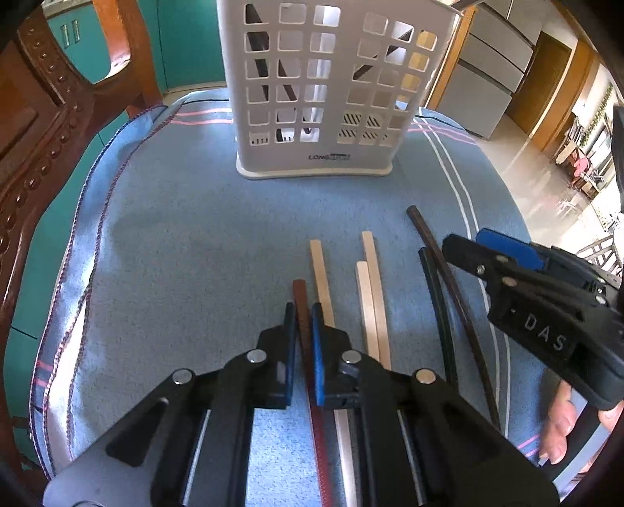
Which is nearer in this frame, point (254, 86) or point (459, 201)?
point (254, 86)

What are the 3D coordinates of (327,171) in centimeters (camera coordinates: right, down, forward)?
(2.0, -6.5, 18.4)

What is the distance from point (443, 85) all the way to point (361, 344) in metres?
1.269

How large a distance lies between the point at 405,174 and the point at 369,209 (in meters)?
0.064

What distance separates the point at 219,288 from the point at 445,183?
20.7 centimetres

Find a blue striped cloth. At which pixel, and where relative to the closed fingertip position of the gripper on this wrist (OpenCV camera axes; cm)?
[163,234], offset (-9.1, -4.7, 0.9)

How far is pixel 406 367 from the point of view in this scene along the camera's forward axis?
0.115 m

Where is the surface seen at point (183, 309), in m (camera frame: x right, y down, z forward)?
(-0.066, 0.032, 0.120)

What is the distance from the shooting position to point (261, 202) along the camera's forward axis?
16.6cm

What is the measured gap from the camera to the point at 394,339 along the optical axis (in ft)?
0.406

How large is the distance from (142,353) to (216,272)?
2.61 inches

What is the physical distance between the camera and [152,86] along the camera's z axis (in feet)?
0.556

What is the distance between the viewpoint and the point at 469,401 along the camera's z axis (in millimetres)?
101

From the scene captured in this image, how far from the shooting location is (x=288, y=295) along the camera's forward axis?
0.437 ft

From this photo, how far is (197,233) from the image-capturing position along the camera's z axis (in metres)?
0.145

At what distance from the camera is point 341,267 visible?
145 mm

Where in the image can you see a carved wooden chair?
(35,128)

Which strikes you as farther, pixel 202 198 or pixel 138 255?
pixel 202 198
